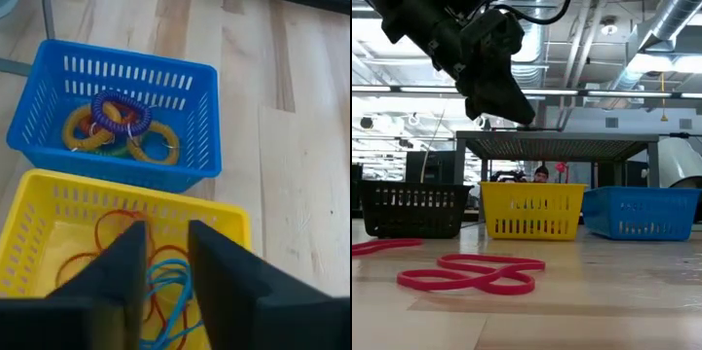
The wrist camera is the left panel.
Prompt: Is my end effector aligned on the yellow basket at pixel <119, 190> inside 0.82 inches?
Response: No.

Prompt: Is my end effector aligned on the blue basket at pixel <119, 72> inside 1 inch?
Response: No.

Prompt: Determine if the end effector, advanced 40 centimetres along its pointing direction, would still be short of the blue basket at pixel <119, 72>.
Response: No.

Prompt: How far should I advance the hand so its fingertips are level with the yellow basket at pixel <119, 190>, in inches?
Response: 3.8 inches.

